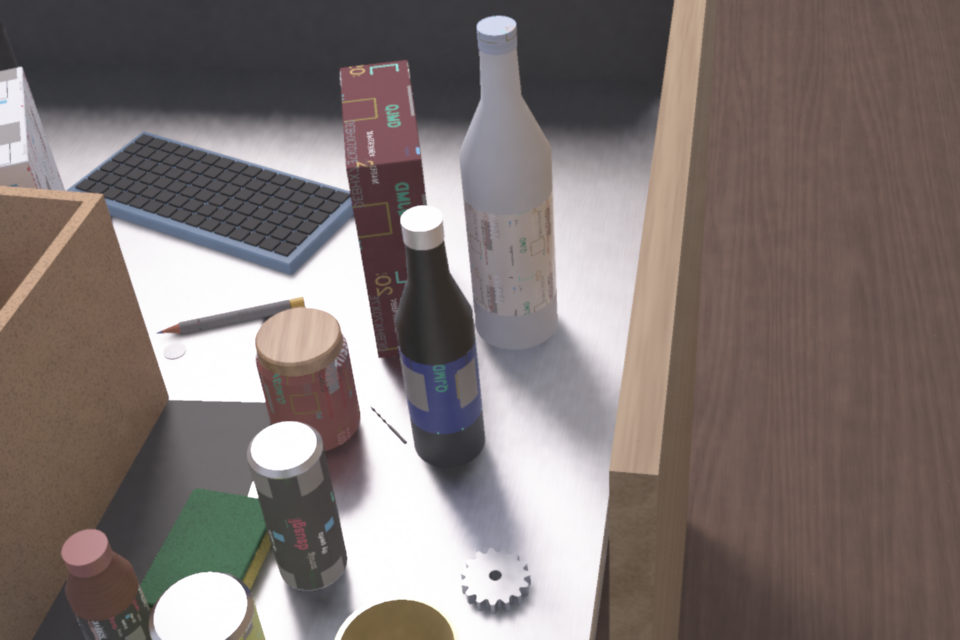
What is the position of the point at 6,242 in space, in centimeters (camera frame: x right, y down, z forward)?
(-37.9, -6.2, 100.8)

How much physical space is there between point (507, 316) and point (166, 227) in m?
0.402

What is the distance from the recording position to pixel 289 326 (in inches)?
39.89

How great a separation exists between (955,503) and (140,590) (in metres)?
1.477

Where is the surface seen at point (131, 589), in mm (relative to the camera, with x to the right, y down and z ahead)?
(-236, 182, 851)

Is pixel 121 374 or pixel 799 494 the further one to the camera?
pixel 799 494

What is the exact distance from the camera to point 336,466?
1.036 meters

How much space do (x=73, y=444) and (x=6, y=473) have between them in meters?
0.087

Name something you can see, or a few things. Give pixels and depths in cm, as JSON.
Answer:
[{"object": "can", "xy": [298, 504], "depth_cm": 87.6}]

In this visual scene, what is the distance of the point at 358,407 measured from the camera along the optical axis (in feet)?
3.470

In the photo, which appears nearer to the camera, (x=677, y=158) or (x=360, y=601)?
(x=677, y=158)

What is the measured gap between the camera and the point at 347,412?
1.035 meters

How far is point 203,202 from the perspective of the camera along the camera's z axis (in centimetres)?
130.5

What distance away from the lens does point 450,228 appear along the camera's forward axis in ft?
4.166

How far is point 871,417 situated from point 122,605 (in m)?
1.559

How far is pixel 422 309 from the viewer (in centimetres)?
92.7

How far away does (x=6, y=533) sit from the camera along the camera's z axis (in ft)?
2.886

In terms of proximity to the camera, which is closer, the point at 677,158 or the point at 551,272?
the point at 677,158
